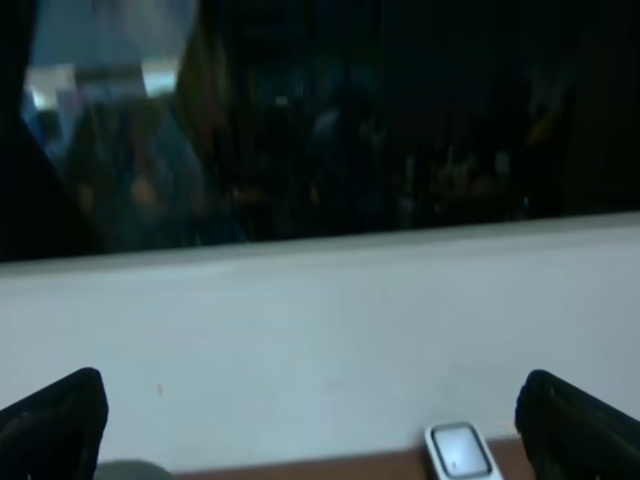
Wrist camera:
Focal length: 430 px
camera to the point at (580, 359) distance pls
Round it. 29 in, roughly.
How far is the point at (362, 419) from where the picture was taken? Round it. Estimated at 28 in.
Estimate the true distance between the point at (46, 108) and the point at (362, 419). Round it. About 26 in.
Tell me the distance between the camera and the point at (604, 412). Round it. 3 in from the camera.
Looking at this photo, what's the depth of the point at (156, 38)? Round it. Roughly 22 in.
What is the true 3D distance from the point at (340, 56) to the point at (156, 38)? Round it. Approximately 10 in.
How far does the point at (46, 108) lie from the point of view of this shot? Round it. Estimated at 23 in.
